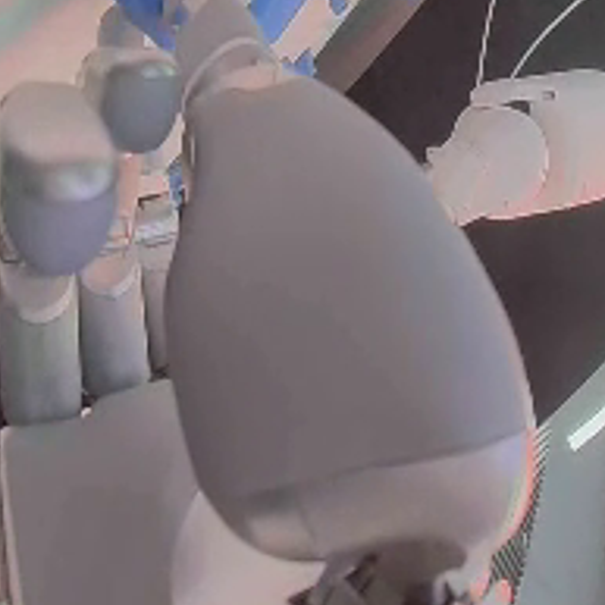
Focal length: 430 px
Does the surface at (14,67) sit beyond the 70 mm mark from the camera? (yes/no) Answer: Yes
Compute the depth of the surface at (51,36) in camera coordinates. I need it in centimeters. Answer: Roughly 11.9 cm.
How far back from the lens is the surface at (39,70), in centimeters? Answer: Looks like 12.8 cm.
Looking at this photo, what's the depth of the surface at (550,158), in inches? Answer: The depth is 14.2 in.
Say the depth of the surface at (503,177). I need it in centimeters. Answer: Somewhere near 36.3 cm.
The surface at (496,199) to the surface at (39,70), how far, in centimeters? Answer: roughly 36.8 cm
